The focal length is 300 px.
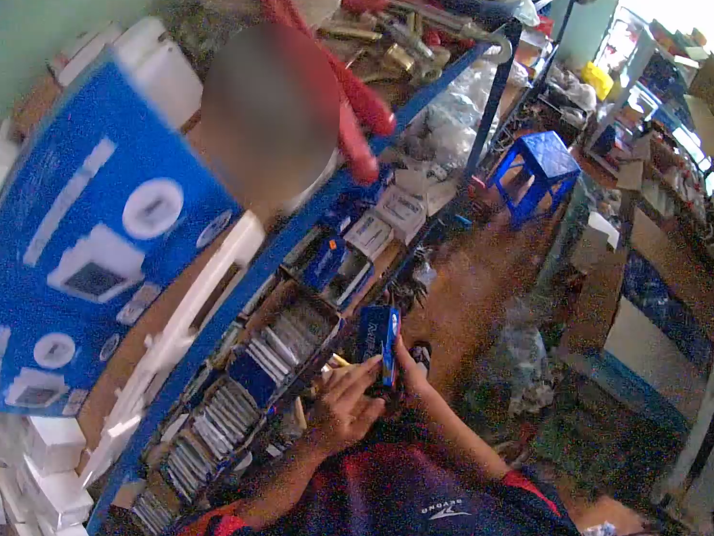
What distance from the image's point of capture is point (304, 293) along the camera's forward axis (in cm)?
68.7

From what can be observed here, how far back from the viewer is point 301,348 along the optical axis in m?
0.662

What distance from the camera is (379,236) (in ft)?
2.402

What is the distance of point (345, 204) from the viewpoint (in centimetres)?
71.3

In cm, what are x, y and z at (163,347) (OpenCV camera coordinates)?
(-12.0, 4.9, 15.1)

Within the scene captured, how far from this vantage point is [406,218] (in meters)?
0.742

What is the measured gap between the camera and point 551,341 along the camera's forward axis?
0.882m

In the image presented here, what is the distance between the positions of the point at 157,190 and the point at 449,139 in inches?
30.46

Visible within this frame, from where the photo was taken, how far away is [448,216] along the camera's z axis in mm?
1411

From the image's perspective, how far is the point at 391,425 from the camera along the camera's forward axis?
0.402 m

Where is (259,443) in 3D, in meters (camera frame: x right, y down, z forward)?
(-0.233, 0.421, 0.595)

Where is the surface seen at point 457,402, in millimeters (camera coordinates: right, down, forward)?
(446, 590, 1155)

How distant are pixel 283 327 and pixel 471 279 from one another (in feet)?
3.306

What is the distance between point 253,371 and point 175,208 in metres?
0.564

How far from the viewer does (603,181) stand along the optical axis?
1382 mm
